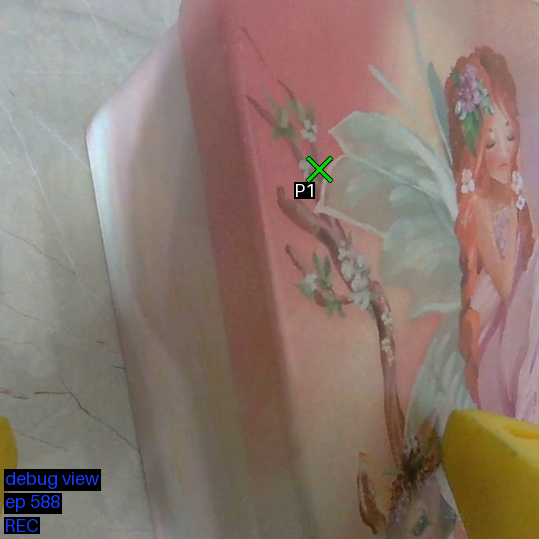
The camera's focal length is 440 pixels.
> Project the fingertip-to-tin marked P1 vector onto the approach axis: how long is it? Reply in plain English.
Looking down the gripper's axis, the fingertips are behind the tin marked P1 by 0.3 inches.
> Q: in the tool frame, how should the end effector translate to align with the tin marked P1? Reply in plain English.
The lateral and vertical move bringing the gripper in line with the tin marked P1 is 0.6 inches right and 2.1 inches up.
